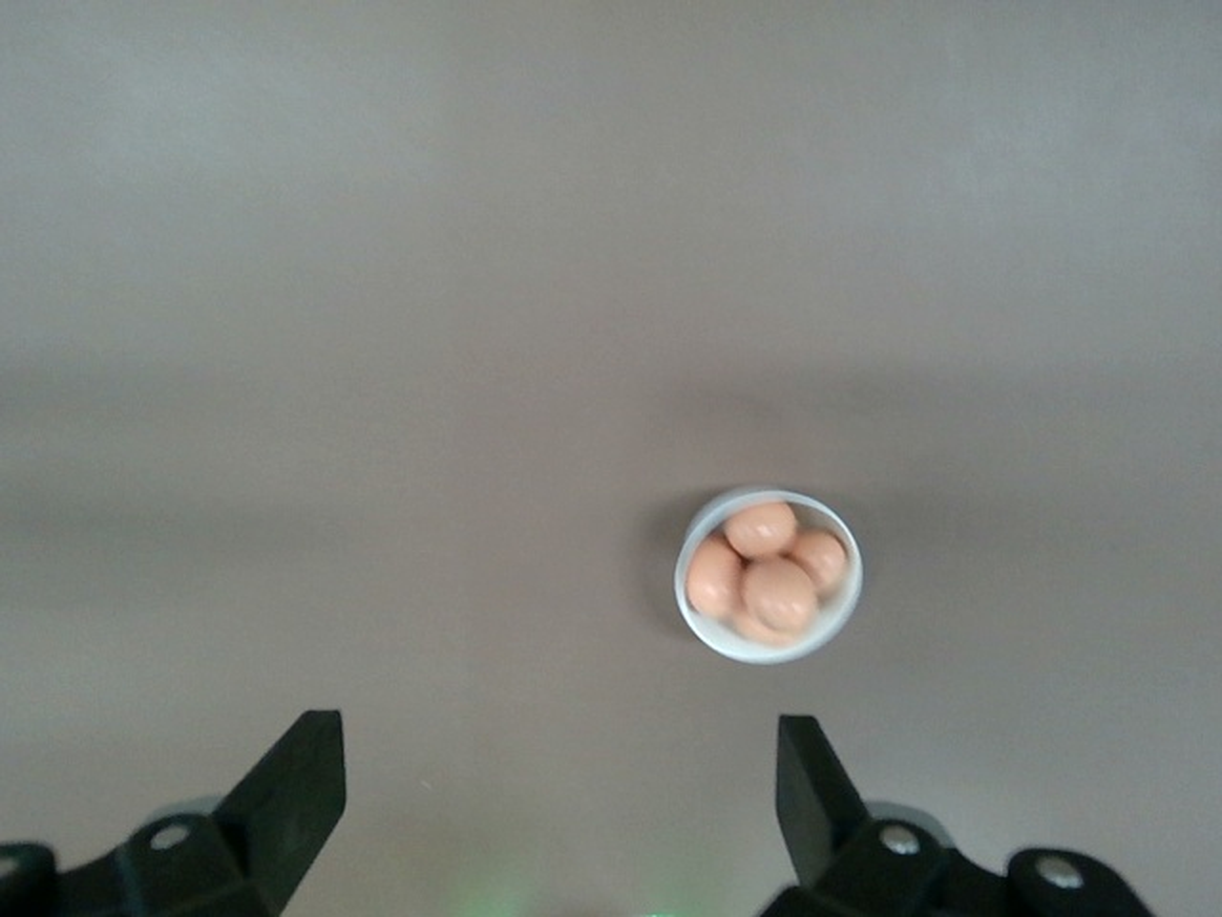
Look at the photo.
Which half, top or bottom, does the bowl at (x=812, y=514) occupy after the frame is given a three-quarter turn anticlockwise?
bottom
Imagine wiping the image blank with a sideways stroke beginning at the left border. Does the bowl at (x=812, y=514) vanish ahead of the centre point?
no
